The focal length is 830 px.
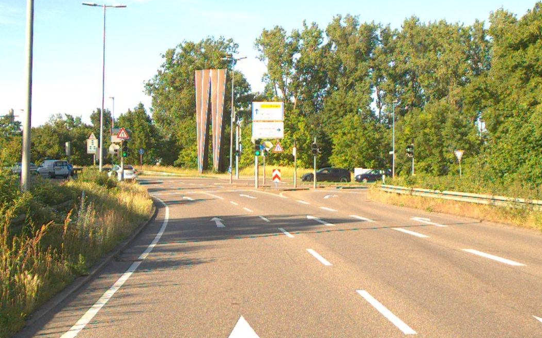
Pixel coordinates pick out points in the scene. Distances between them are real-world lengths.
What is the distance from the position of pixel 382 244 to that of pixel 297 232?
343 cm

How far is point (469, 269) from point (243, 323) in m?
5.86

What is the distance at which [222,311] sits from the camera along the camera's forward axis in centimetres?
909

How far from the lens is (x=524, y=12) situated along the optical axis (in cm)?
5348

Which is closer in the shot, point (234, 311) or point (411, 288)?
point (234, 311)

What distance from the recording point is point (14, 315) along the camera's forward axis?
835 cm

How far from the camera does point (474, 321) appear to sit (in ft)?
28.0

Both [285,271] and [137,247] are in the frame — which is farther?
[137,247]

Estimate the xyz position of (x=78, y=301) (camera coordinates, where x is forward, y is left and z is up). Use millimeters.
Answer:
(9762, 2261, -1489)

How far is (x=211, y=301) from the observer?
979 centimetres

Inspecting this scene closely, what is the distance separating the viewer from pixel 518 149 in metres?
33.8

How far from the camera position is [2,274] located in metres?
9.31

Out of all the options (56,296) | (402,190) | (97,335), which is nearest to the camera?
(97,335)

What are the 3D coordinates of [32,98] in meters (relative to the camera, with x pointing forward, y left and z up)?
(16.37, 4.70, 1.32)

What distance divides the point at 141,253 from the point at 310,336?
27.0 ft

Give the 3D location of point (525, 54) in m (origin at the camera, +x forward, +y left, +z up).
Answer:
(46.68, -14.14, 6.08)

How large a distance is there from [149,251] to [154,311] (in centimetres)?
700

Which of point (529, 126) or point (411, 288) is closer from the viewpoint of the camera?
point (411, 288)

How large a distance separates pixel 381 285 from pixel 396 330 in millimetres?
3124

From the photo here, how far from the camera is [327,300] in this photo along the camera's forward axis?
10015 mm

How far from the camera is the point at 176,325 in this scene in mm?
8349

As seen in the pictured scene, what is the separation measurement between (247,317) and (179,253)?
704 centimetres

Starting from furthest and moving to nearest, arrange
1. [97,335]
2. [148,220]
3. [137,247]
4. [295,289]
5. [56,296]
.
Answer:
1. [148,220]
2. [137,247]
3. [295,289]
4. [56,296]
5. [97,335]
